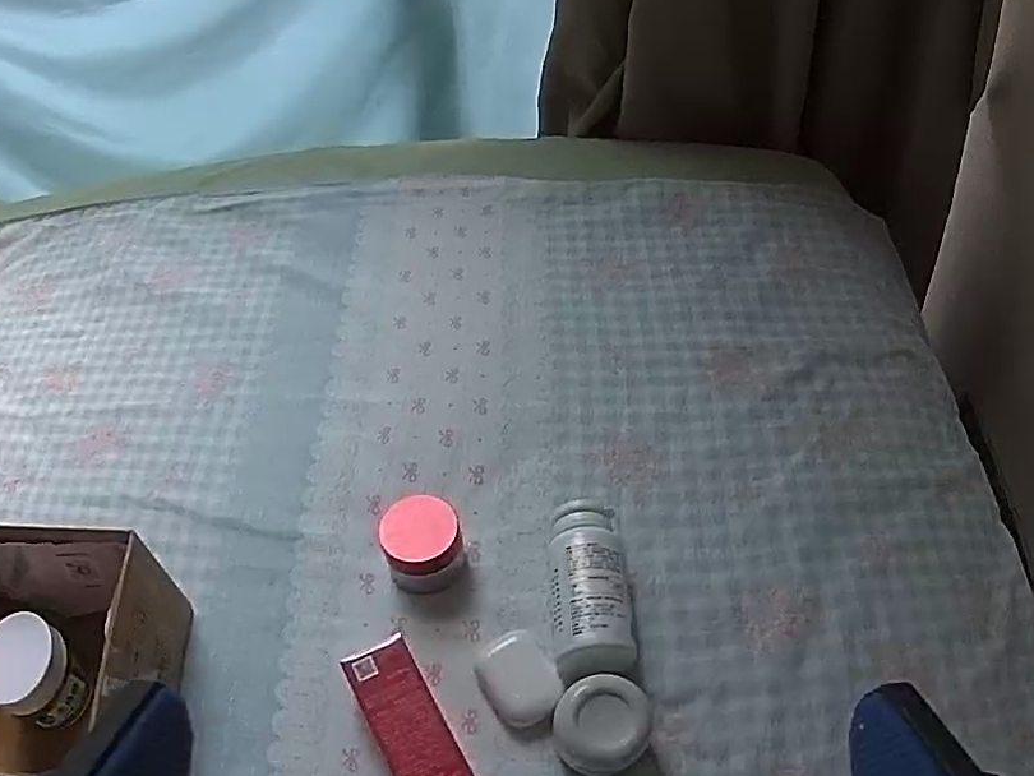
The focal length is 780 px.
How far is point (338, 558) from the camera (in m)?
0.531
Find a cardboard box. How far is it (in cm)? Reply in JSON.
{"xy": [119, 613], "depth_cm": 40.7}
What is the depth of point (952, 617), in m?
0.468
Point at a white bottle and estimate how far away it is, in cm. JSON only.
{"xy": [587, 562], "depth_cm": 47.0}
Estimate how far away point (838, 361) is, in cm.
60.6
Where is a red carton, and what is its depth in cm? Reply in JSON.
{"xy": [388, 688], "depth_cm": 43.6}
